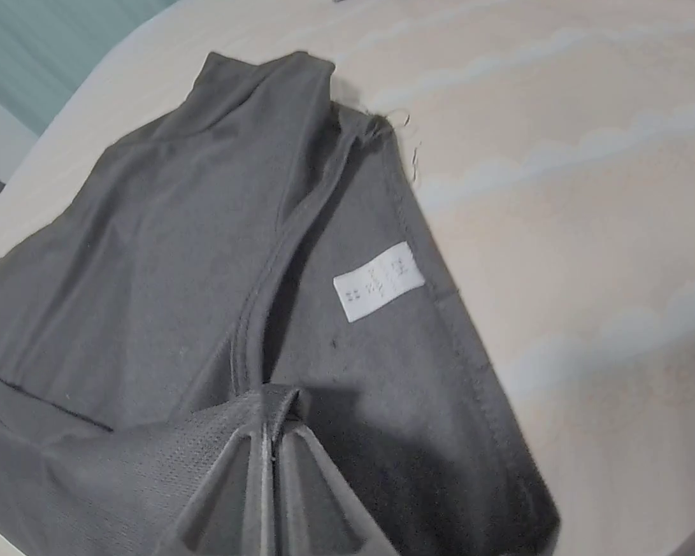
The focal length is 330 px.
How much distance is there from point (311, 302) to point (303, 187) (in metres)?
0.058

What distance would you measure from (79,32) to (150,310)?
1.992 meters

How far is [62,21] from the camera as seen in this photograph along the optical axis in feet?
3.188

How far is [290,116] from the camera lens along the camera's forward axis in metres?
0.178

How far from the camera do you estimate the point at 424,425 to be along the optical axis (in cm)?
10.3

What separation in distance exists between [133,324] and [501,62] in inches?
10.06

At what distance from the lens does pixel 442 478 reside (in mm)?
95

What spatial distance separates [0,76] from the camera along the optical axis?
1.109 meters

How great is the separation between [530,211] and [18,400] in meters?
0.316

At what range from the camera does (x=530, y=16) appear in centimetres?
17.6

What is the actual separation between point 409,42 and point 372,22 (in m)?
0.059

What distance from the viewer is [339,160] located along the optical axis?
0.156 m

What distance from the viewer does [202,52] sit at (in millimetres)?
345

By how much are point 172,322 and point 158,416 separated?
0.155 feet

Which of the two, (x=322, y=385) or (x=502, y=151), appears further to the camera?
(x=502, y=151)

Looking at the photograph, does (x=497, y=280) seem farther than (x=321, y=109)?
No

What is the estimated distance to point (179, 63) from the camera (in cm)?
36.0

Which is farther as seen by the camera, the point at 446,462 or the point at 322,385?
the point at 322,385

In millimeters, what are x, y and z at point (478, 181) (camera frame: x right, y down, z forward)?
(57, -40, 139)

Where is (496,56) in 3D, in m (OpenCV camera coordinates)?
(0.094, -0.126, 0.168)

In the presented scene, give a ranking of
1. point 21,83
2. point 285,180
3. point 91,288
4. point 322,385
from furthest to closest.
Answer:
point 21,83 → point 91,288 → point 285,180 → point 322,385

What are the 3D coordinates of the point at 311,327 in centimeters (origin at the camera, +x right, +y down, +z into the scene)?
(-1.4, 1.9, 12.9)

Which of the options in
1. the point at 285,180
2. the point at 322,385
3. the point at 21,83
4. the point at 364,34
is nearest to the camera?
the point at 322,385
